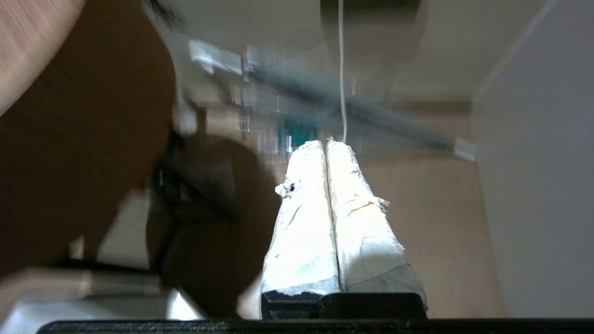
Input: Distance of pixel (579,204) relative to pixel (353,225), in cm?
Output: 55.5 centimetres
Input: Pixel (458,291) or pixel (533,70): which one is farther away from the camera?
Output: pixel (458,291)
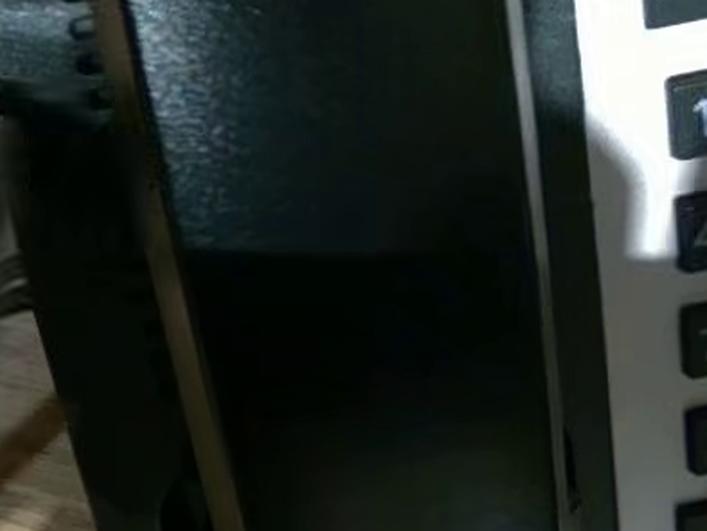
Input: Distance of pixel (121,488) relative to pixel (69,501), in cm?
Output: 4.7 centimetres
Input: Pixel (614,337) or pixel (481,47): which one is farther away from the camera?
Output: pixel (614,337)
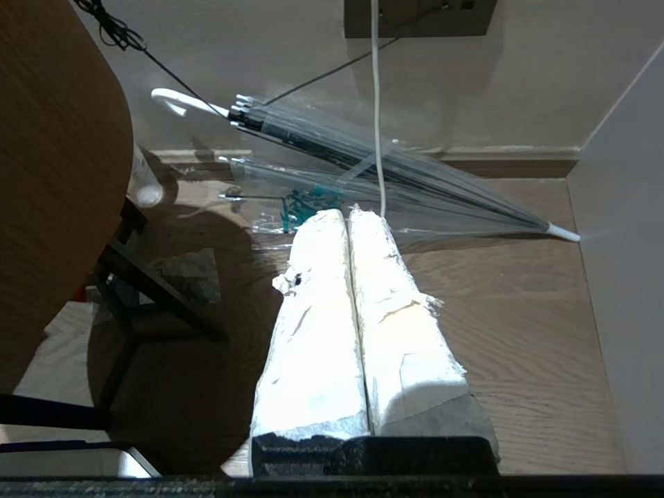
Input: Distance of pixel (170,126) relative to pixel (452,325), in cm?
Output: 58.6 centimetres
Input: Pixel (126,133) or pixel (452,325): which one is farther away from the camera?
Output: pixel (452,325)
